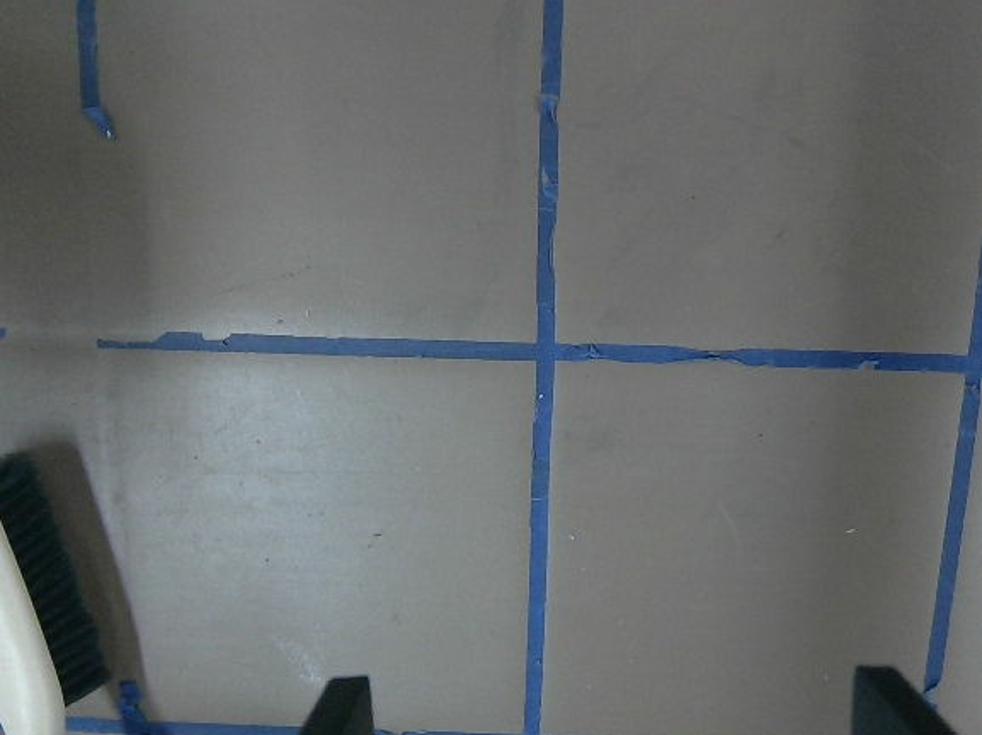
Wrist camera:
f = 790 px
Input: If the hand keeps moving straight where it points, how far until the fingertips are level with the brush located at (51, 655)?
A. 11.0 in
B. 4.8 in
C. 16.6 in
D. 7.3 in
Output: A.
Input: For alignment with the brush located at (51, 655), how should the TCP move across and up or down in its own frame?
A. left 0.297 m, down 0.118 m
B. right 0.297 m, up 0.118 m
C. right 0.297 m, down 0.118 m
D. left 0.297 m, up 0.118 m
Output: A.
